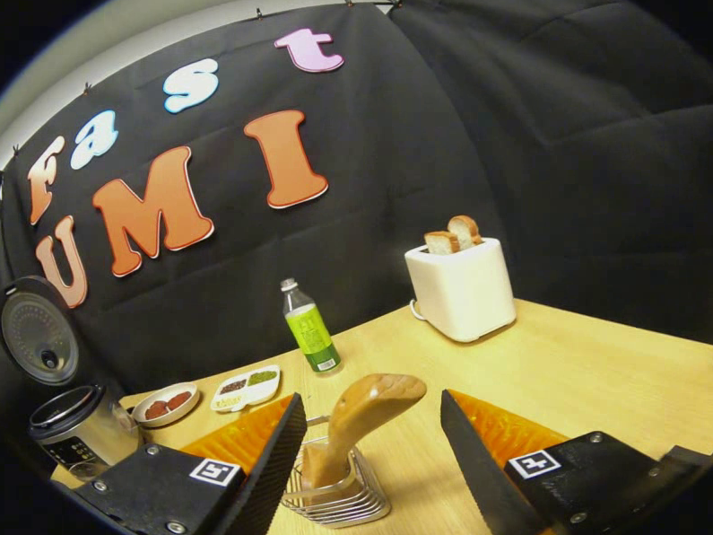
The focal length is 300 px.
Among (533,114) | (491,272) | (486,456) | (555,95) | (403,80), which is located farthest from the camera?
(403,80)

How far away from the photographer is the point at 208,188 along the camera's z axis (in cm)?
64.9

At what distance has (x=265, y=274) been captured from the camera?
2.321 ft

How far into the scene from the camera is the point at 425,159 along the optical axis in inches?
29.48

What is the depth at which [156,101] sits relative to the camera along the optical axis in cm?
56.8

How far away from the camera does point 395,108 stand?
2.349ft

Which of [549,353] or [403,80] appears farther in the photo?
[403,80]

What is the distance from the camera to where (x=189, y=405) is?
0.463 meters

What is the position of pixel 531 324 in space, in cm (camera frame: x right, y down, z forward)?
(28.3, 10.5, 39.5)

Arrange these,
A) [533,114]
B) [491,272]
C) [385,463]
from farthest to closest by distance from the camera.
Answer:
[533,114], [491,272], [385,463]

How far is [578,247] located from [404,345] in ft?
1.790

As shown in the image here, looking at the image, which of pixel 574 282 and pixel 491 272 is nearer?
pixel 491 272

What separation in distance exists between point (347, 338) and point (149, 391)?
0.669 metres

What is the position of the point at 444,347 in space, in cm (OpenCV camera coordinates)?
(14.6, 15.2, 44.4)

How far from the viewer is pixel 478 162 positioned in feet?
2.548

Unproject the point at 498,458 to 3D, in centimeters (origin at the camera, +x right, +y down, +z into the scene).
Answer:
(5.0, 7.7, 7.1)

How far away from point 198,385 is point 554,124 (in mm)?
1190

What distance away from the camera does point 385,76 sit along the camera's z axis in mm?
700

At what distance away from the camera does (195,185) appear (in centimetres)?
63.8

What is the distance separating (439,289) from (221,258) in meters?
0.544

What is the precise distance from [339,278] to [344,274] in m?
0.019

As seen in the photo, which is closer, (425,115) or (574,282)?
(574,282)

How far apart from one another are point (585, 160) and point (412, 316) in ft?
2.031
